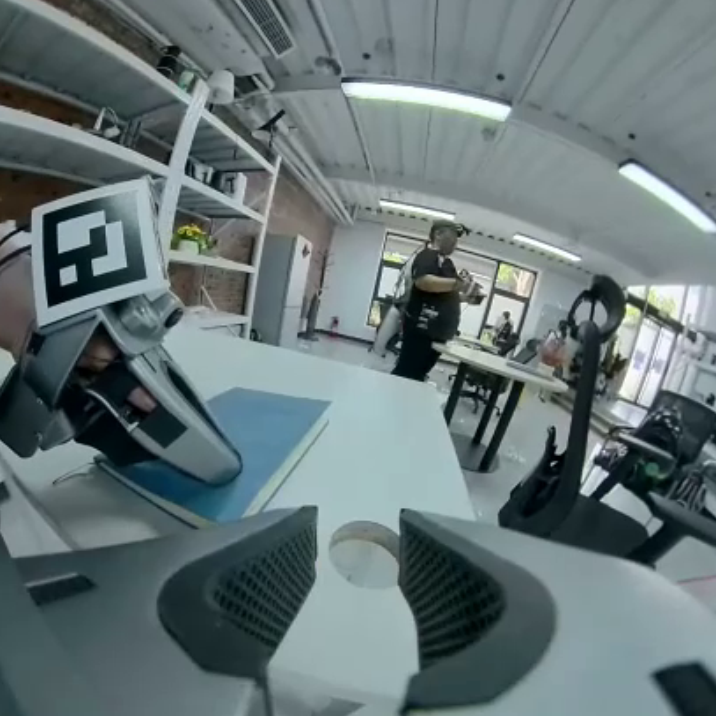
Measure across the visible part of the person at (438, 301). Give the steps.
True span: about 39.2 cm
Opposite edges: (405, 296), (459, 305)
Apparent span = sqrt((459 - 405)^2 + (305 - 296)^2) = 55 px
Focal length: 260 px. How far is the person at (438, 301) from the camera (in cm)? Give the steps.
Depth = focal length * true span / apparent span = 260 * 39.2 / 55 = 185.3 cm
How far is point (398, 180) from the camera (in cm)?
321.3
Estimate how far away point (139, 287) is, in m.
0.110
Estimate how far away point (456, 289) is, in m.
1.644
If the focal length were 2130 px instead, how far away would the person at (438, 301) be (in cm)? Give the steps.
Depth = focal length * true span / apparent span = 2130 * 39.2 / 55 = 1518.1 cm
